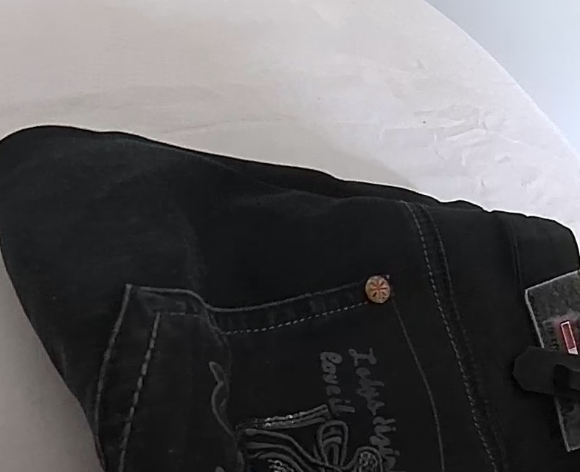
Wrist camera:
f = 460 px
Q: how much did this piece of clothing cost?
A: can't tell from the photo
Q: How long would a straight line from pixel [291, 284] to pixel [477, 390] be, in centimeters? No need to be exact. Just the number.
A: 8
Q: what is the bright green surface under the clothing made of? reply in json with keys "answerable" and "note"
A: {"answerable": false, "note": "the surface under the clothing is whitish, not bright green, and its material isn't clear"}
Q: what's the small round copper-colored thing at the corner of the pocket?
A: a metal rivet
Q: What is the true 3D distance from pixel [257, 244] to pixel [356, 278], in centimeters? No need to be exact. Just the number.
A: 4
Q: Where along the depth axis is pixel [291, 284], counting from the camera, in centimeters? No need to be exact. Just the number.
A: 16
